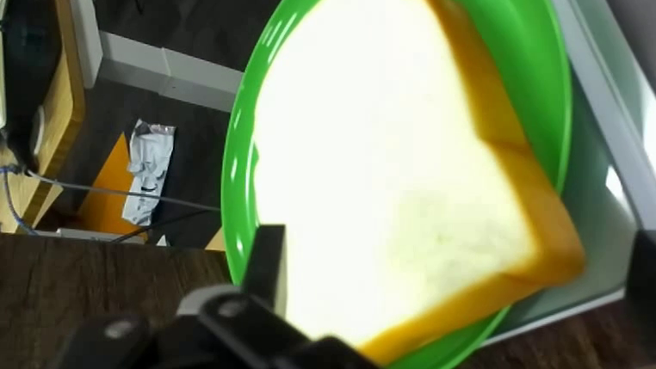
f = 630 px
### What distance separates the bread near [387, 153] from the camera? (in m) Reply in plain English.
0.187m, roughly.

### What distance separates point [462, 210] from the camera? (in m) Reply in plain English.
0.162m, roughly.

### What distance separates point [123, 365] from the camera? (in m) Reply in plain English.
0.099m, roughly.

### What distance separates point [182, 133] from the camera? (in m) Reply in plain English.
2.635m, roughly.

